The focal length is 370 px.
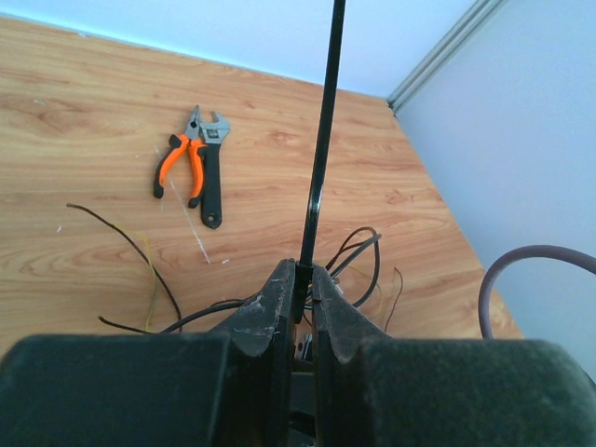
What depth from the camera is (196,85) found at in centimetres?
54.6

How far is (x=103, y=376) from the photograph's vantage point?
0.031 m

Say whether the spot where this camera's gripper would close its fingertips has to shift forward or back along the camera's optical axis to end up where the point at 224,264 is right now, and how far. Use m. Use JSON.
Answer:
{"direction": "forward", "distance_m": 0.267}

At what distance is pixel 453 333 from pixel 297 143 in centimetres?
39.0

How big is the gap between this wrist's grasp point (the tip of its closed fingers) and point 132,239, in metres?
0.285

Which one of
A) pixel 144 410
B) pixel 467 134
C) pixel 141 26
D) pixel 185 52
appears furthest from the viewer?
pixel 467 134

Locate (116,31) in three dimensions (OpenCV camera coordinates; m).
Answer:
(-0.267, -0.280, 0.514)

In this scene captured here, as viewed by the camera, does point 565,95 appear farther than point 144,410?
Yes

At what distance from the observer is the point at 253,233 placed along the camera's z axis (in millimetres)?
460

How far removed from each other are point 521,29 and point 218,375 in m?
0.876

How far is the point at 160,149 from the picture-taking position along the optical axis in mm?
450

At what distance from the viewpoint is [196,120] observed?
0.479m

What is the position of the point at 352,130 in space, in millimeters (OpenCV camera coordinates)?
(96, -189, 715)

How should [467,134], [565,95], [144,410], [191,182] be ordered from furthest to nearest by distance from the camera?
[467,134] > [565,95] > [191,182] > [144,410]

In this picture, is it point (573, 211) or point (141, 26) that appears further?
point (573, 211)

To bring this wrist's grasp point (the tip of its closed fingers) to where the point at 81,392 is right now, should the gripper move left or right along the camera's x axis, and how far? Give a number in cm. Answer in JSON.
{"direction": "left", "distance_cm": 1.8}

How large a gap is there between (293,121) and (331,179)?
0.123m

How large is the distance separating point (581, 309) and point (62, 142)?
0.834 metres

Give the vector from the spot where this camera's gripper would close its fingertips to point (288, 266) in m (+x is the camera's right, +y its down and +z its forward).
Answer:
(-0.005, -0.003, -0.012)

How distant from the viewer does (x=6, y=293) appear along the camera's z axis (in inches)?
11.60

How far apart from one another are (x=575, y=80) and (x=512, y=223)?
27.1 centimetres

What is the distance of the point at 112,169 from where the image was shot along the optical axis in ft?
1.317

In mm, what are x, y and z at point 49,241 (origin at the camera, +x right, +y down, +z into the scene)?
(-234, 14, 331)

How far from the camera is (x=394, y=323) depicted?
50.6 cm

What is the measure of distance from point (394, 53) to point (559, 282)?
561 millimetres

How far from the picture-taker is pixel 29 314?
0.296 meters

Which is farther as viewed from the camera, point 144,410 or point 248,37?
point 248,37
